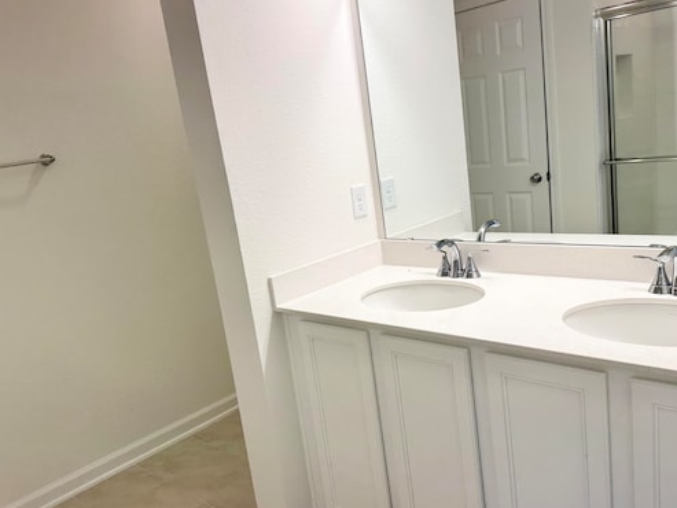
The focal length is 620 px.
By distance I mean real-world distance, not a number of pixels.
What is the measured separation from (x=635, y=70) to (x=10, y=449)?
2.51 m

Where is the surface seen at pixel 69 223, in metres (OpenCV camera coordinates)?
(-1.09, -0.12, 2.52)

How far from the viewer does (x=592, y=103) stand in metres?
1.71

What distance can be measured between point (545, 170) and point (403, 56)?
645 mm

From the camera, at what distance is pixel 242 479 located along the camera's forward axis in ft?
8.19

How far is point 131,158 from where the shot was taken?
8.85 feet

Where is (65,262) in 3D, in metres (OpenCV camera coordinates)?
(-1.10, 0.04, 2.51)

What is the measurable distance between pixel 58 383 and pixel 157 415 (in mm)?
496

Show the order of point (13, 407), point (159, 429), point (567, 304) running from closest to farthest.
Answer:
point (567, 304)
point (13, 407)
point (159, 429)

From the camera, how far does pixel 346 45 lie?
2.09 m

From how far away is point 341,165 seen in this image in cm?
210

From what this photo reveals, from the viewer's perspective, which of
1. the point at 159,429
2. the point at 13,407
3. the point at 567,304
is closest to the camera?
the point at 567,304

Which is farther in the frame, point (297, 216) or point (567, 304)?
point (297, 216)

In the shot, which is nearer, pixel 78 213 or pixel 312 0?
pixel 312 0

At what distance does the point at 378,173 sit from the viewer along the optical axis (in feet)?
7.21

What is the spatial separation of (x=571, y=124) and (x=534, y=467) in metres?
0.96

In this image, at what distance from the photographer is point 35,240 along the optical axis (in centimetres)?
243

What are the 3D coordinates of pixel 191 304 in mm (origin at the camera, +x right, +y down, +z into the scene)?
(-699, 240, 2942)

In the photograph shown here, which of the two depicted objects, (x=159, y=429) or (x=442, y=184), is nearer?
(x=442, y=184)

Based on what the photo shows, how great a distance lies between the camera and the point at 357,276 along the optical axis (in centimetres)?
213

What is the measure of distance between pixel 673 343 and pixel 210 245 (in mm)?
1293

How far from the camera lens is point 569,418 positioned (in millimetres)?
1298

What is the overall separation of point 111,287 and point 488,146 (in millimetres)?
1680
